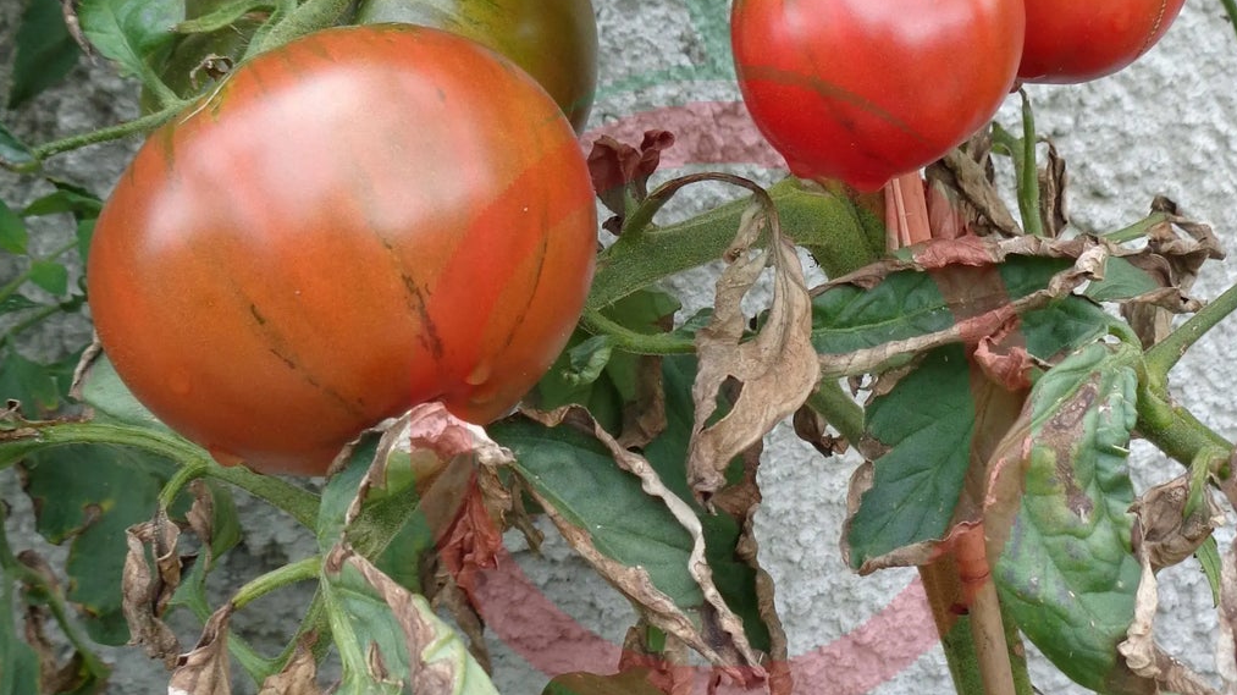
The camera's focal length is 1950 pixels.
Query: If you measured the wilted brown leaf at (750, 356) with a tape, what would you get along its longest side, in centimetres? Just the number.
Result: 5.4
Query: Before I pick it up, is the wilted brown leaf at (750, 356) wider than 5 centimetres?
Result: no
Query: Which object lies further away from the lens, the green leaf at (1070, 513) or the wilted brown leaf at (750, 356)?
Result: wilted brown leaf
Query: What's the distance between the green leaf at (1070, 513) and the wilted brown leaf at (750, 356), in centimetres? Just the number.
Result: 7.6
